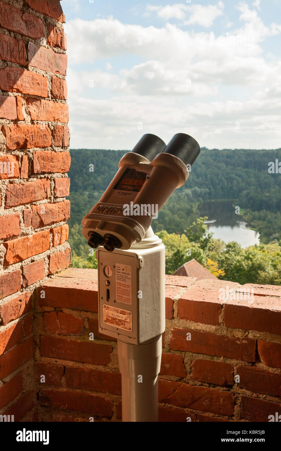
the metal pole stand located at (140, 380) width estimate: 0.11 m.
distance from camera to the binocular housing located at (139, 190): 1.31 m.
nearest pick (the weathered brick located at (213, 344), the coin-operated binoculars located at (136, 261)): The coin-operated binoculars.
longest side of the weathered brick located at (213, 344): 0.31 m.
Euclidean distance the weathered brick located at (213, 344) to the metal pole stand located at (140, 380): 0.35 m.
